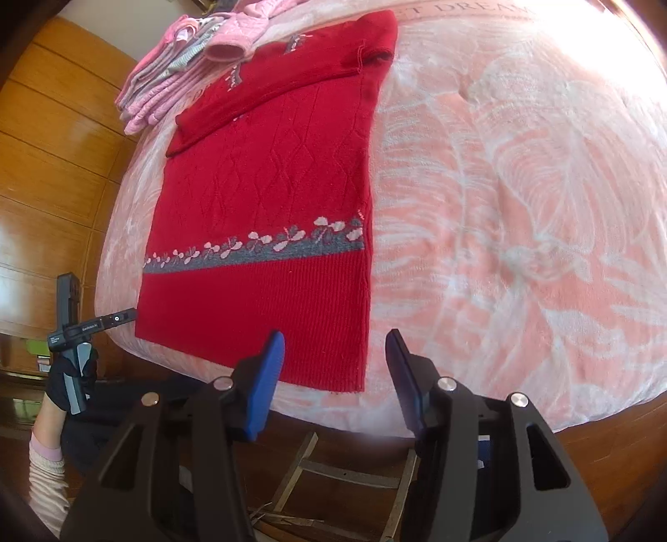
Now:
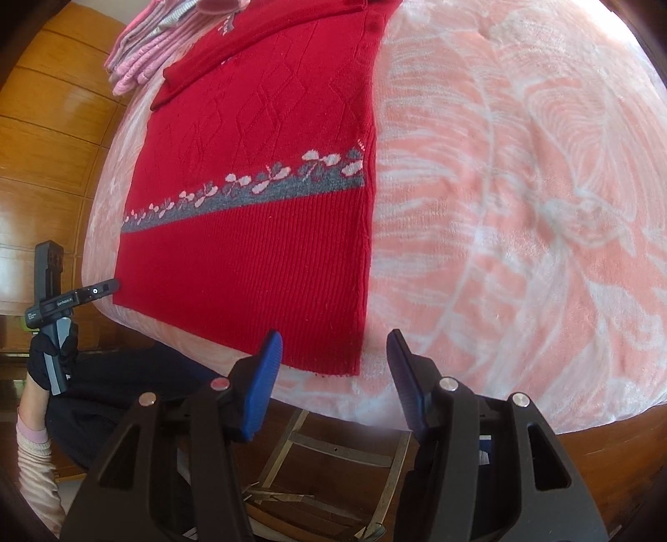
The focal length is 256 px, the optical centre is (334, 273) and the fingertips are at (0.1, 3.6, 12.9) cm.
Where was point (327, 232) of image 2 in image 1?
[336, 284]
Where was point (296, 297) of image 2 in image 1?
[313, 334]
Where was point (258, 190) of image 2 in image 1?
[278, 248]
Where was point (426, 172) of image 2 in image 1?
[411, 235]
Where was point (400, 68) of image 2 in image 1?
[391, 139]
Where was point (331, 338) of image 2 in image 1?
[342, 364]
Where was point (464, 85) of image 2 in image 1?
[443, 153]
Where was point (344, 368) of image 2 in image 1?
[353, 386]
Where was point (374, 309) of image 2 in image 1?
[373, 342]
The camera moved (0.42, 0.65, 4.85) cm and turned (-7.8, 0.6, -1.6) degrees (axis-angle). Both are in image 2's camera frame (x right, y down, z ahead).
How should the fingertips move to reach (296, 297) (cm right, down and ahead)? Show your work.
Match in image 1: (313, 334)
Lens distortion: small
Without the rotation = (313, 334) rotated by (7.8, -0.6, 1.6) degrees = (310, 298)
Disparity in x = 310 - 296 = 14 px
Pixels from centre = 310 - 334 = -24 px
Depth = (focal length × move right - pixels from centre × move ahead) / disparity = (256 × 0.42 - (-24) × 4.85) / 14 = (107.52 - (-116.4)) / 14 = 223.92 / 14 = 16.0 cm
Right of the camera = (x - centre x) × depth / focal length = (296 - 334) × 16.0 / 256 = -2.4 cm
Down from the camera = (y - centre y) × depth / focal length = (297 - 273) × 16.0 / 256 = 1.5 cm
Offset = (right, down, depth) - fingertips = (-2.4, 1.5, 16.0) - (0.1, 3.6, 12.9) = (-2.5, -2.1, 3.1) cm
Between the fingers? no
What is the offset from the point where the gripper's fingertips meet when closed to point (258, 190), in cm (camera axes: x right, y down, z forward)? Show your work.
Match in image 1: (278, 248)
Lens distortion: too large to triangulate
Depth by eye ≈ 18.0 cm
Right of the camera ≈ -5.8 cm
Down from the camera ≈ -6.2 cm
Offset = (right, down, depth) - fingertips = (-5.8, -6.2, 18.0) - (0.1, 3.6, 12.9) = (-5.9, -9.8, 5.1) cm
Between the fingers? no
